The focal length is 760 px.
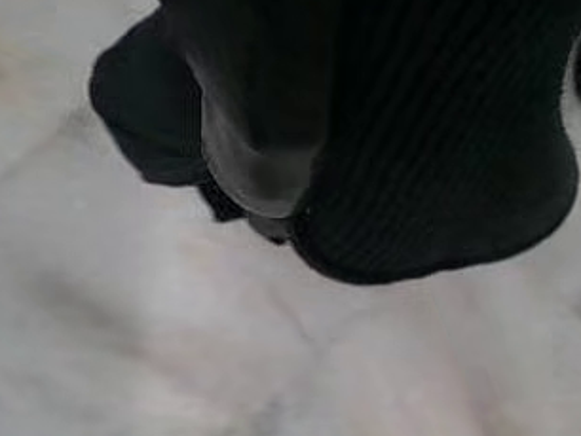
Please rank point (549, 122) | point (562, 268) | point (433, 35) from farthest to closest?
point (562, 268) → point (549, 122) → point (433, 35)

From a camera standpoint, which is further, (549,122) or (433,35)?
(549,122)

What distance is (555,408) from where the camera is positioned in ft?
2.305

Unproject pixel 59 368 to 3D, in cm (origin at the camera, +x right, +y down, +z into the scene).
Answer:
(-21.7, 14.3, 71.0)

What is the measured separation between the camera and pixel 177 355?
70.7 centimetres

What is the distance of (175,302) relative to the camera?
706 mm

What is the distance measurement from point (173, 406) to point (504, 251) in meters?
0.604

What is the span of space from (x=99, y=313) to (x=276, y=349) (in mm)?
169

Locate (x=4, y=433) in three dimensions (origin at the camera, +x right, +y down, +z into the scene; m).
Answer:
(-0.272, 0.206, 0.714)

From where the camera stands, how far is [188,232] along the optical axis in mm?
706

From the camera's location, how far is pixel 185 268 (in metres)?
0.705

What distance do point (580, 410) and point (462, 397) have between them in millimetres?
115

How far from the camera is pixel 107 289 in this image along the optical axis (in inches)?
27.84

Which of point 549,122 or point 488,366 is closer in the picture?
point 549,122

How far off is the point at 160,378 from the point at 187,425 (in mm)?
52

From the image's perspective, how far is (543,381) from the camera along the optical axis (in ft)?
2.302

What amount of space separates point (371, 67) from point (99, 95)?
9.9cm

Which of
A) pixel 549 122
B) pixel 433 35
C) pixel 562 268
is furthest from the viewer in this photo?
pixel 562 268

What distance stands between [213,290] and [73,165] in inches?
6.82

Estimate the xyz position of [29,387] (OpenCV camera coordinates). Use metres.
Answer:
(-0.247, 0.162, 0.712)

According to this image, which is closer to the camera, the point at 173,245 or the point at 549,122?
the point at 549,122

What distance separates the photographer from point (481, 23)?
3.04 inches

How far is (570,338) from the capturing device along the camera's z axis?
70.0 cm
